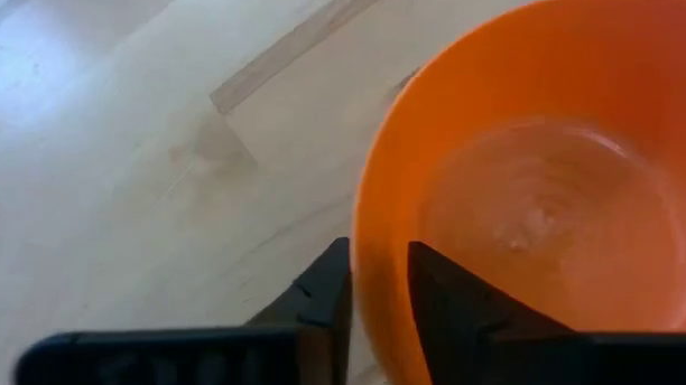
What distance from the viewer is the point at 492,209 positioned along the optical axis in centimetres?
12.3

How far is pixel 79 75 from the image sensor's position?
15.3 cm

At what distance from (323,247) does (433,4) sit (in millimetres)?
103

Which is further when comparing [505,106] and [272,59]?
[272,59]

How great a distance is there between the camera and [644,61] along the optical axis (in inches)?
4.08

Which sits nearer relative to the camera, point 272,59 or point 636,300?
point 636,300

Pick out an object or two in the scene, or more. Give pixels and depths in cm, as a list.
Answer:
- orange mini bowl (539,190): 12.2 cm

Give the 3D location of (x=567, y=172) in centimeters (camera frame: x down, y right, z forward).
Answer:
(-0.7, 7.7, 12.2)

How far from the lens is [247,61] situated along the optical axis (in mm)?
145

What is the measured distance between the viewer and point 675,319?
4.48 inches

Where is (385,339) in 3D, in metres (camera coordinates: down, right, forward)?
(0.040, 0.012, 0.097)

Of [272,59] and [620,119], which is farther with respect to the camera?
[272,59]

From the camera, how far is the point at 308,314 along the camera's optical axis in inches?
2.48

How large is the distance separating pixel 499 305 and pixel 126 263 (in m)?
0.134

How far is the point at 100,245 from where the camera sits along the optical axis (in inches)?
5.58

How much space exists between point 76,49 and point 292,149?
0.105 meters

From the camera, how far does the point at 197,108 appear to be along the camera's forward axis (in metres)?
0.145

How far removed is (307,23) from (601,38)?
0.101 metres
